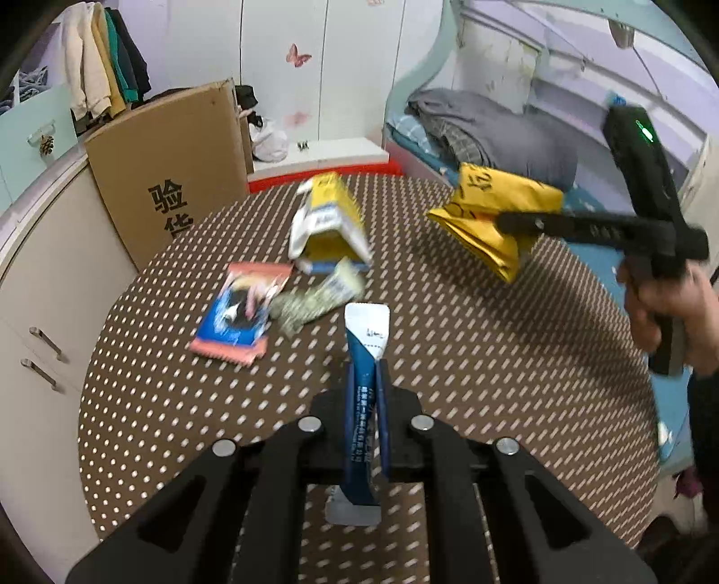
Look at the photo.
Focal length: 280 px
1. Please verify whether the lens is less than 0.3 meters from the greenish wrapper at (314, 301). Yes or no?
yes
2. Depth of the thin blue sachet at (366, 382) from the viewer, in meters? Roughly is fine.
0.11 meters
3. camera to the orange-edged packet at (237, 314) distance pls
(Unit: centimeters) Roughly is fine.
18 centimeters
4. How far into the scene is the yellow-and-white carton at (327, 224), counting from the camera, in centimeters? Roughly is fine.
20 centimeters
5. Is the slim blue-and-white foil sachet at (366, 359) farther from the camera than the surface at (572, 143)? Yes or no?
no
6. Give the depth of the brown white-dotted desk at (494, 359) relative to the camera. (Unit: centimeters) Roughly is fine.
19 centimeters
